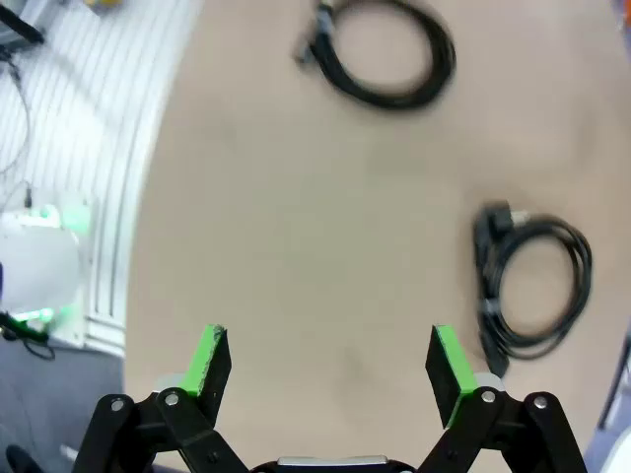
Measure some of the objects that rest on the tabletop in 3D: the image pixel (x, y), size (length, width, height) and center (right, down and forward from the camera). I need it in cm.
1. coiled black power cable: [497, 236], [16.5, 15.0, 3.1], [22.4, 4.8, 30.6] cm

